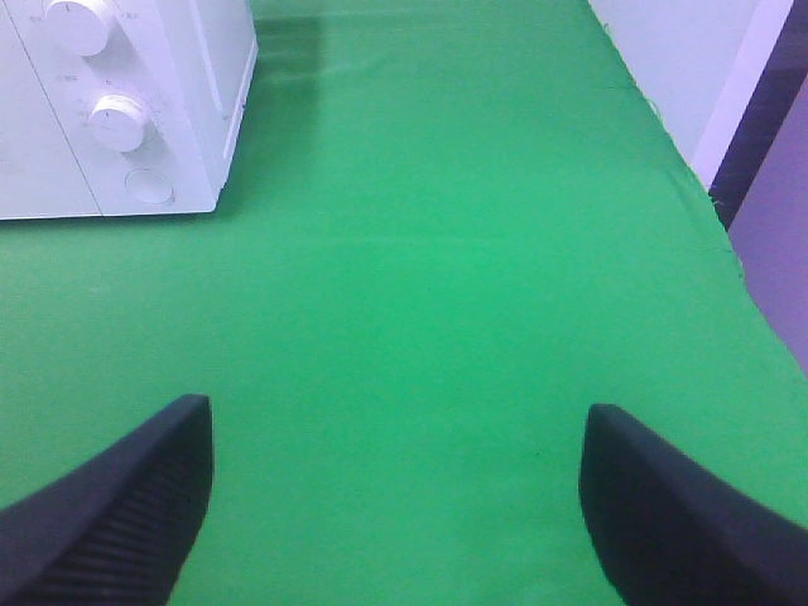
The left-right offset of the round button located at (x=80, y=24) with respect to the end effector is 19.3 cm left.
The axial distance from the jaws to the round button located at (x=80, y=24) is 32.5 cm.
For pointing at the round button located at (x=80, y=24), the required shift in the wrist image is up.
